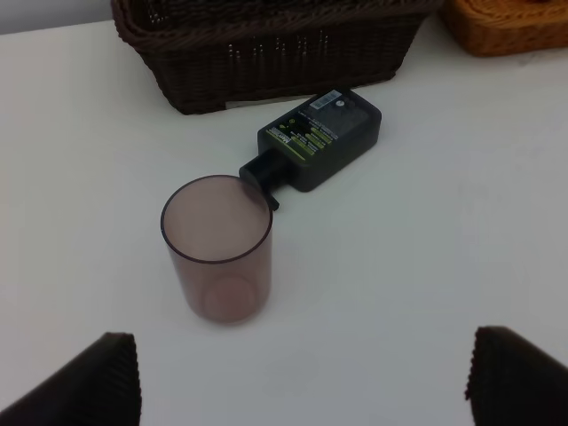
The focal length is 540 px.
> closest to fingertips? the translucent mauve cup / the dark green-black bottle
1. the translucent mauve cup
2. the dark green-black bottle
1.
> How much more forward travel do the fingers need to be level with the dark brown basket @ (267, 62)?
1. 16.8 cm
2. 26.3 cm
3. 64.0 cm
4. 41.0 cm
4.
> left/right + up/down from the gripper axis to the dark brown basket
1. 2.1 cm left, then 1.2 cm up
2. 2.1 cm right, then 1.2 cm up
1.
